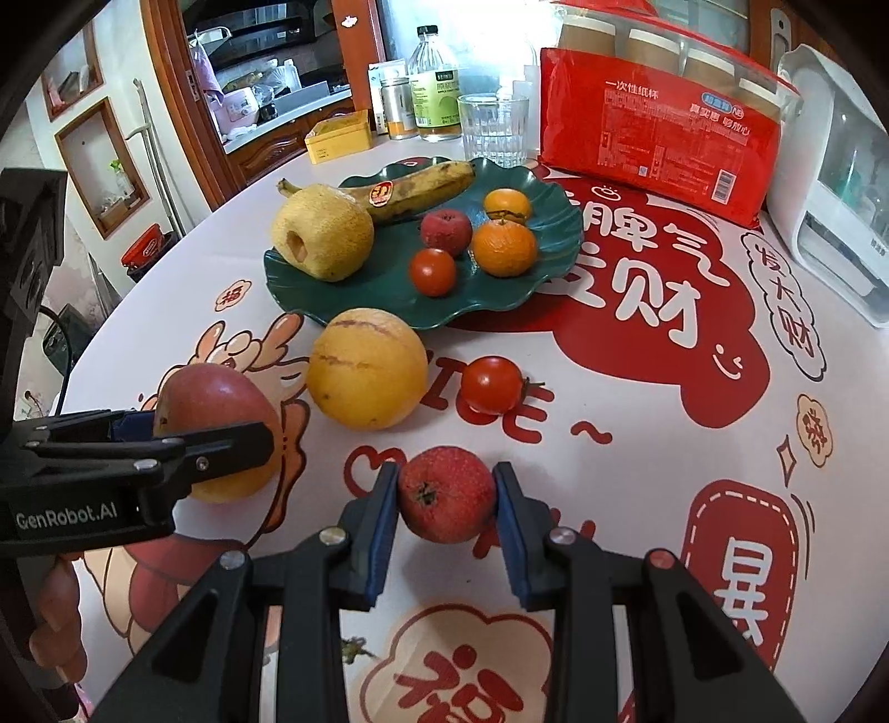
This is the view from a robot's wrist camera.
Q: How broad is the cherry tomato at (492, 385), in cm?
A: Approx. 2.8cm
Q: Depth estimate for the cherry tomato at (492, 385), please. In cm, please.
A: Approx. 14.8cm
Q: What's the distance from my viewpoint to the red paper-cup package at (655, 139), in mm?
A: Approx. 229mm
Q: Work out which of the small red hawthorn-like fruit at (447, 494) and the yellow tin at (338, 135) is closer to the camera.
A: The small red hawthorn-like fruit
